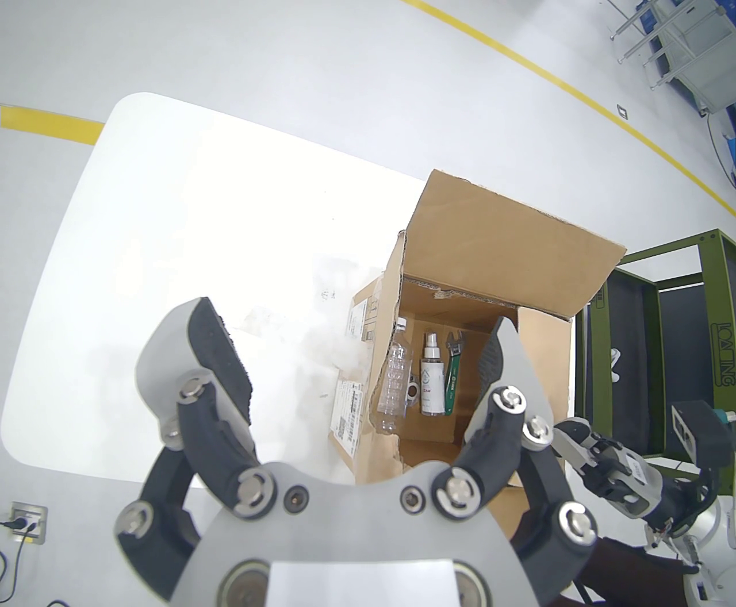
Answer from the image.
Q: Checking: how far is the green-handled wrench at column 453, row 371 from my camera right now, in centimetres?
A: approximately 50.5 cm
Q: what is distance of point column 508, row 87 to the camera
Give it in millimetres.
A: approximately 1611 mm
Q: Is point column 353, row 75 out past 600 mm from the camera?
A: yes
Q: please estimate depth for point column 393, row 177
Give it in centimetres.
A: approximately 54.6 cm
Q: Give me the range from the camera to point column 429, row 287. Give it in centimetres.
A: approximately 35.6 cm
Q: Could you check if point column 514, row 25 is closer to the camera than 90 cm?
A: no
